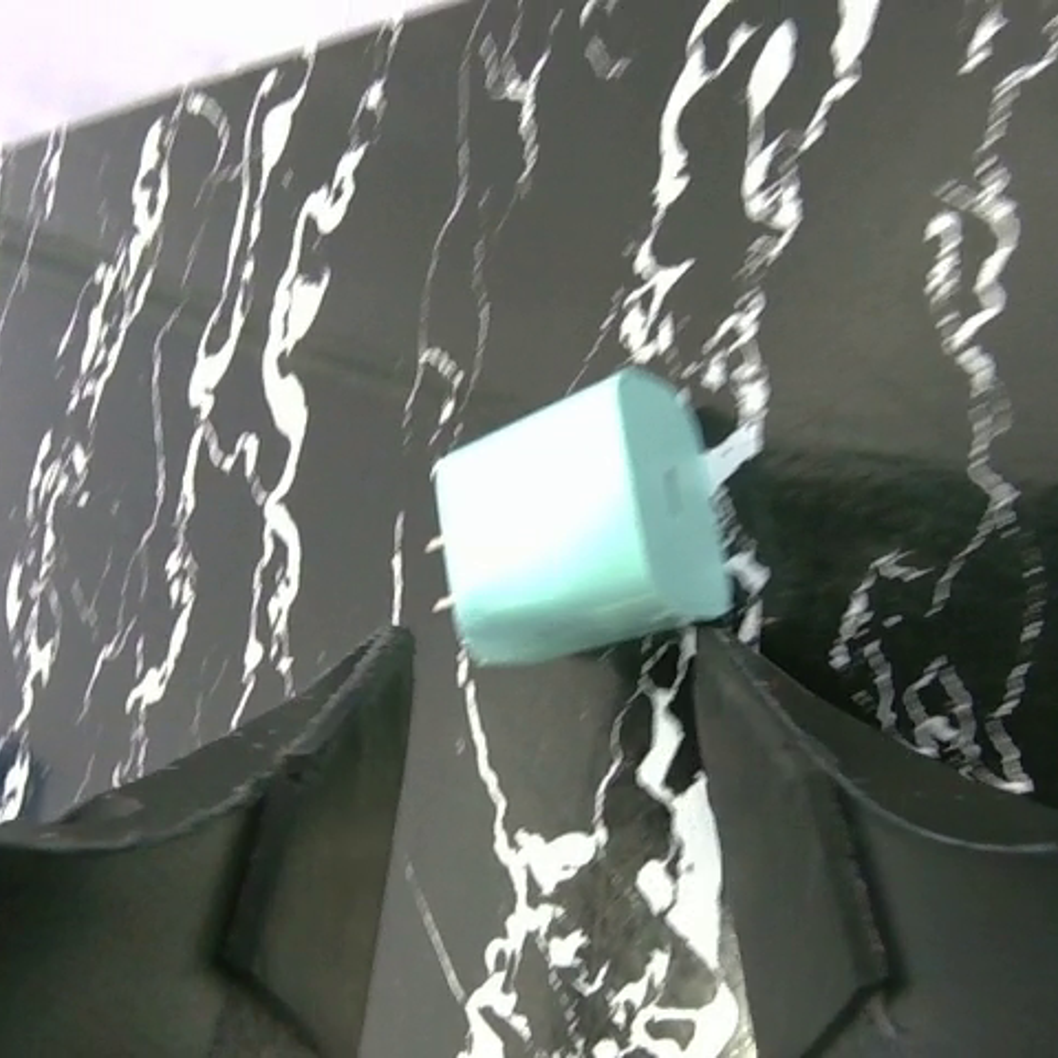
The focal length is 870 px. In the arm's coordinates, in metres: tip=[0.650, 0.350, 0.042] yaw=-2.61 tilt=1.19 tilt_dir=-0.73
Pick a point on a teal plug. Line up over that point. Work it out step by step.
Teal plug: at (580, 527)
Spot straight below the gripper: (556, 651)
Offset right in the image ≈ 0.013 m
Offset up in the image ≈ 0.018 m
Image right, in the arm's axes = (cos(yaw), sin(yaw)) = (cos(-2.61), sin(-2.61)) = (-0.862, -0.507)
Image up, in the arm's axes = (-sin(yaw), cos(yaw)) = (0.507, -0.862)
Move = offset right × image right + offset up × image up = 0.013 × (-0.862, -0.507) + 0.018 × (0.507, -0.862) = (-0.002, -0.022) m
New position = tip + move = (0.650, 0.350) + (-0.002, -0.022) = (0.648, 0.328) m
Length of the move = √((-0.002)² + (-0.022)²) = 0.022 m
Lined up to begin with (within 0.02 m)? 0.022 ≥ 0.02, so no
